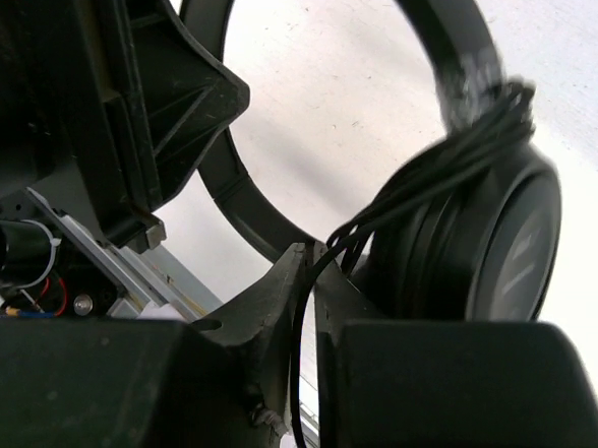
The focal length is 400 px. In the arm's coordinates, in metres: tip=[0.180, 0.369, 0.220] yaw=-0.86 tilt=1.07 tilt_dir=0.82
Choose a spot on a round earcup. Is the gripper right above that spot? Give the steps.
Round earcup: pixel (509, 246)
Spot straight below the gripper: (309, 254)
Error right in the image ≈ 0.071 m
Error up in the image ≈ 0.002 m
Image right, in the arm's axes = (cos(yaw), sin(yaw)) = (cos(-0.86), sin(-0.86)) = (0.652, -0.758)
Image up, in the arm's axes = (-sin(yaw), cos(yaw)) = (0.758, 0.652)
Move = error right * image right + error up * image up = 0.071 * (0.652, -0.758) + 0.002 * (0.758, 0.652) = (0.048, -0.053) m
New position = tip + move = (0.180, 0.369) + (0.048, -0.053) = (0.228, 0.316) m
Distance to move = sqrt(0.048^2 + (-0.053)^2) = 0.072 m
Lined up (within 0.02 m)? 0.072 >= 0.02, so no
